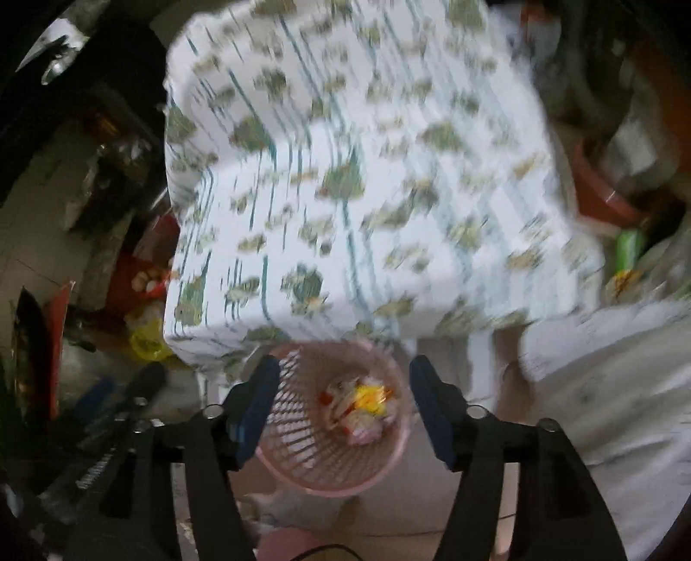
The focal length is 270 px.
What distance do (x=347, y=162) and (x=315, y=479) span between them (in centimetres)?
46.1

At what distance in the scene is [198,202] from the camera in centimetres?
41.2

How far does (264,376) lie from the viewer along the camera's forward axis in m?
0.102

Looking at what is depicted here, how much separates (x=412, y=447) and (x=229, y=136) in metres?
0.677

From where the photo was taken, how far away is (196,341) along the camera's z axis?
339 millimetres

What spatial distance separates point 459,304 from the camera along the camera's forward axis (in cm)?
26.1

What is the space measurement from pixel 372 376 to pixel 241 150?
494mm

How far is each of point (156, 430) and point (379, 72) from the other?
481mm

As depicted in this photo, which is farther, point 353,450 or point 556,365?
point 353,450

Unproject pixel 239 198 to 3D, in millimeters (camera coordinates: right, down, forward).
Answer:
(-166, -145, 376)

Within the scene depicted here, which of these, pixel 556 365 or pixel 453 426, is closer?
pixel 453 426

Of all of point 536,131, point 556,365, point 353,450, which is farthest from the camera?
point 353,450

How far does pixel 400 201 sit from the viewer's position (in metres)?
0.285

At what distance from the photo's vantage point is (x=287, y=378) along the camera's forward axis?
43.5cm

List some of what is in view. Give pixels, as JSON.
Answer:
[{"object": "white sack", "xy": [613, 389]}]

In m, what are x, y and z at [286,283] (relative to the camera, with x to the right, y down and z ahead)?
(-0.064, -0.008, 0.285)

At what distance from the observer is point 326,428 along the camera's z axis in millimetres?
511

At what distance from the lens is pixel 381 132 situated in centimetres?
34.4
